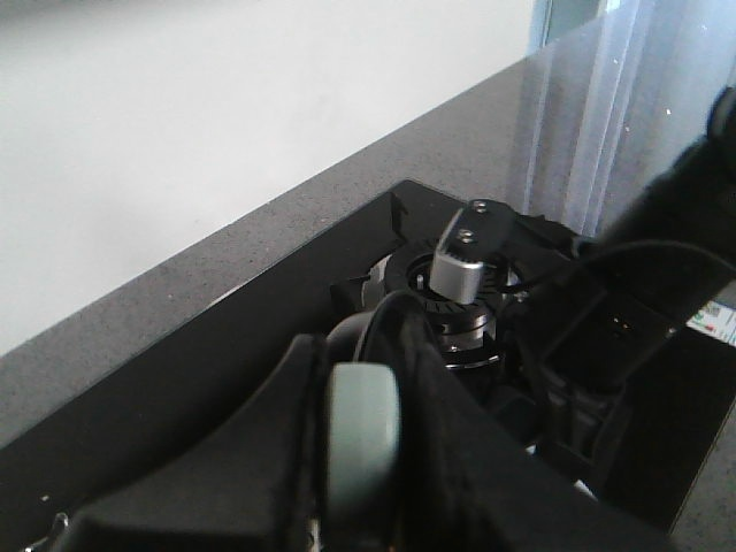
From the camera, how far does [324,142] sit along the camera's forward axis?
2.427 ft

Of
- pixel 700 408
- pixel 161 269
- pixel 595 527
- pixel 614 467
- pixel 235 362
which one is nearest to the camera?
pixel 595 527

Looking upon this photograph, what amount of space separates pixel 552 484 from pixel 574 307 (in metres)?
0.224

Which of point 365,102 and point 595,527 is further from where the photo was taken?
point 365,102

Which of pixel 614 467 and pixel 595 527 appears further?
pixel 614 467

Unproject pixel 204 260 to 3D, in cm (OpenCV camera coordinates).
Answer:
(-18.0, 0.8, 62.2)

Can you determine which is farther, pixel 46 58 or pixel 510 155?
pixel 510 155

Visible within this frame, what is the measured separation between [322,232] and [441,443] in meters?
0.579

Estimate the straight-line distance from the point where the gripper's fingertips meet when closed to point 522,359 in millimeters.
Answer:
195

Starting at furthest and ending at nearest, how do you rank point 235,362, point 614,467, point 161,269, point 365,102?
point 365,102
point 161,269
point 235,362
point 614,467

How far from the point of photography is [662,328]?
0.260 m

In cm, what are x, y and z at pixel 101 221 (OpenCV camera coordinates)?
(-25.3, -3.0, 54.3)

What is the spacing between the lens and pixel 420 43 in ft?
2.656

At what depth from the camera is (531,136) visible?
2.679 ft

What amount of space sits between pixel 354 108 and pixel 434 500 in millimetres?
727

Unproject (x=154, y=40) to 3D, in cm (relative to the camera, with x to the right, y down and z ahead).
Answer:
(-19.1, -19.0, 51.2)

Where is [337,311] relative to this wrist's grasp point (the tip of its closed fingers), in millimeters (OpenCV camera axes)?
(-27, 19, 388)

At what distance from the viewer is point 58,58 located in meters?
0.457

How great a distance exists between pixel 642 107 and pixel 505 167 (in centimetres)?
28.1

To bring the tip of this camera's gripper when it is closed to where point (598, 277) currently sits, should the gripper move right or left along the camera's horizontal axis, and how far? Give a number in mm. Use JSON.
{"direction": "right", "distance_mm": 110}

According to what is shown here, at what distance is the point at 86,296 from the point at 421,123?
52.6 centimetres

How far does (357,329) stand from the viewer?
0.181 meters

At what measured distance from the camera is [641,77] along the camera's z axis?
0.954m

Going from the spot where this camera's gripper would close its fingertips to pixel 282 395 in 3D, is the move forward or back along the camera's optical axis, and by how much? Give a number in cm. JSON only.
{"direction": "back", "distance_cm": 3.1}

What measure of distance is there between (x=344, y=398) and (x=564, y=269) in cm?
21.1

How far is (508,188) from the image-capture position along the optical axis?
71.4 centimetres

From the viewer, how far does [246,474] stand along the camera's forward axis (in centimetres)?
6.4
